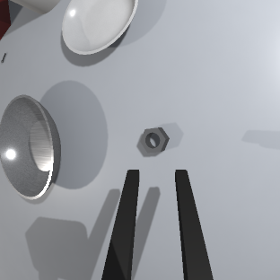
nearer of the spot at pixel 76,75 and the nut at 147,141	the nut at 147,141
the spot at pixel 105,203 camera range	20.7 cm
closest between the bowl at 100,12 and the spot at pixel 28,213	the bowl at 100,12
